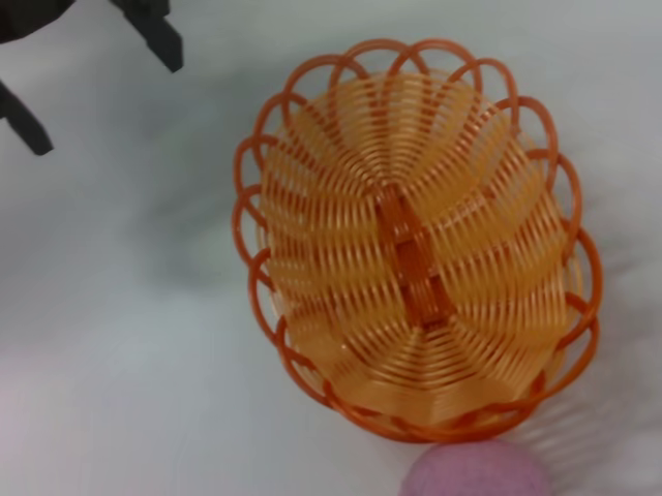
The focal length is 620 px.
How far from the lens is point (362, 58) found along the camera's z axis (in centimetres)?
32.3

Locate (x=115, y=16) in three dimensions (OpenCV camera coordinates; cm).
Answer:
(-14.2, -15.0, 40.5)

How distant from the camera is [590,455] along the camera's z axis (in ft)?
0.71

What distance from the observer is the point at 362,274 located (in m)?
0.26

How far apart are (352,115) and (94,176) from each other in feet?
0.48

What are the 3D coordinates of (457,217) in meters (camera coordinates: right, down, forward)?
(0.051, -0.013, 0.264)

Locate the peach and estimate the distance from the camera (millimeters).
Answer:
(477, 472), 182 millimeters

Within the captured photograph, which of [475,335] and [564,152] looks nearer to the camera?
[475,335]

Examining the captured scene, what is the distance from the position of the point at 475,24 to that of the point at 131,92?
196mm

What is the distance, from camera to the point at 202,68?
362mm

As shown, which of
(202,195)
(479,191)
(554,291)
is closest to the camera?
(554,291)

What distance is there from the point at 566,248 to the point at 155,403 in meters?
0.17

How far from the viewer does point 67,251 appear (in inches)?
12.35

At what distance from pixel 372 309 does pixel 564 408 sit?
7.9cm

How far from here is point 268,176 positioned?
267 mm

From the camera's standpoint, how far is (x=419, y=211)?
271 millimetres

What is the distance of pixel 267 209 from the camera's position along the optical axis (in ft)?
0.86

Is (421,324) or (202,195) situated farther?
(202,195)
